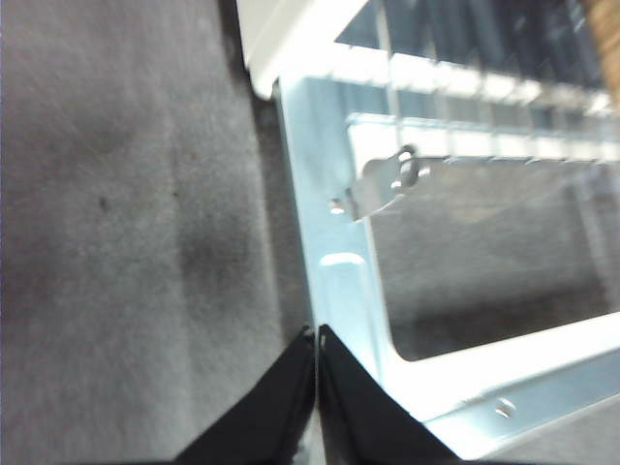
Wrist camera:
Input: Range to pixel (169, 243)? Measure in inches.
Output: Depth: 7.3 inches.
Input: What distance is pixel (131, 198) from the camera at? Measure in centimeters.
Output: It's about 18.2 centimeters away.
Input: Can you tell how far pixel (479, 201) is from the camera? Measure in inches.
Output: 10.8 inches, roughly.
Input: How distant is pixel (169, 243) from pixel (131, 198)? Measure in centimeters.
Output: Somewhere around 2.4 centimeters.
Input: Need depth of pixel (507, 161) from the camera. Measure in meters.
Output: It's about 0.295 meters away.
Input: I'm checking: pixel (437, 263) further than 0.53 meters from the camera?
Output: nope
